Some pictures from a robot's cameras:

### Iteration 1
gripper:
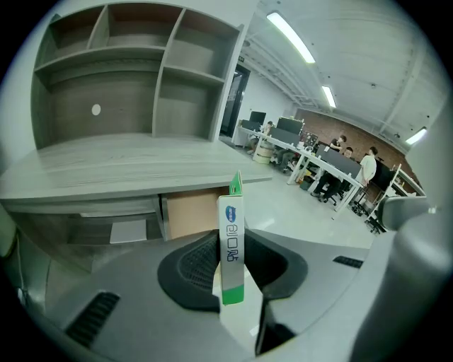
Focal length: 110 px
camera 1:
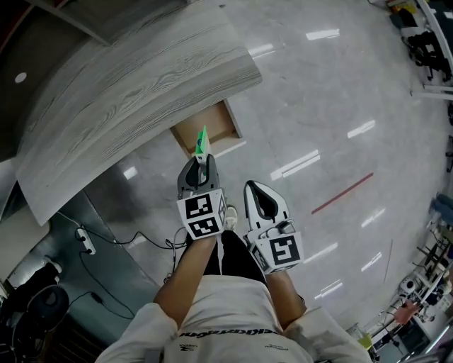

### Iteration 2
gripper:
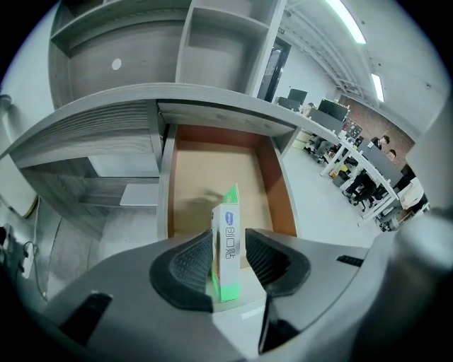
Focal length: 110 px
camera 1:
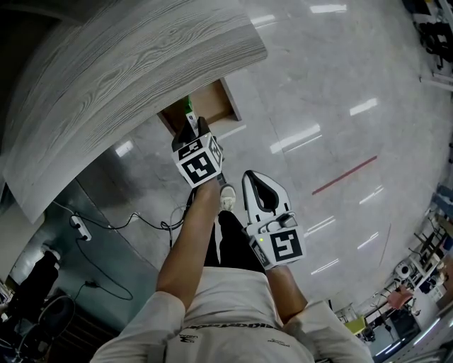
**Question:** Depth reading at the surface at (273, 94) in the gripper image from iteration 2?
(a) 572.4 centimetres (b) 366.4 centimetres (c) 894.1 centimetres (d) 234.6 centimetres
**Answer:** (d) 234.6 centimetres

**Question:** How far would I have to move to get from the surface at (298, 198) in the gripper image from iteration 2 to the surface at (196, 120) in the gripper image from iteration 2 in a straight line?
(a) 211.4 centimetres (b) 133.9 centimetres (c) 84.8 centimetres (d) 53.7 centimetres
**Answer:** (b) 133.9 centimetres

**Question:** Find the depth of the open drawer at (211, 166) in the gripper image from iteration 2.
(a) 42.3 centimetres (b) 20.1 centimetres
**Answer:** (b) 20.1 centimetres

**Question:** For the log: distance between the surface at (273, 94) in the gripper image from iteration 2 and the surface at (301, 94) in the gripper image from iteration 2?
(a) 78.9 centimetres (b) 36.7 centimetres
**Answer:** (a) 78.9 centimetres

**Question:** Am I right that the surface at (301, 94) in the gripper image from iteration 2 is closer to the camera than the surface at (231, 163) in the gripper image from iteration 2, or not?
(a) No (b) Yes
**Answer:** (a) No

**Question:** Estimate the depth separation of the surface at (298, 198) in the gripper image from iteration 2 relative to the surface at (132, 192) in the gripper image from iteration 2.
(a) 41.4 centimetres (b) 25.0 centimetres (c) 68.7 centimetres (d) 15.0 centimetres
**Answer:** (c) 68.7 centimetres

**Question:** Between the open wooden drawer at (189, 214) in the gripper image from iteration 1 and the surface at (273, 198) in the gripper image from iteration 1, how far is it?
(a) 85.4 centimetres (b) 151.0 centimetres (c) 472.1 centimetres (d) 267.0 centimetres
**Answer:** (b) 151.0 centimetres

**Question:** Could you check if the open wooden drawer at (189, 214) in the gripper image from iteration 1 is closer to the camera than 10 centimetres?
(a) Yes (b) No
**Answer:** (b) No

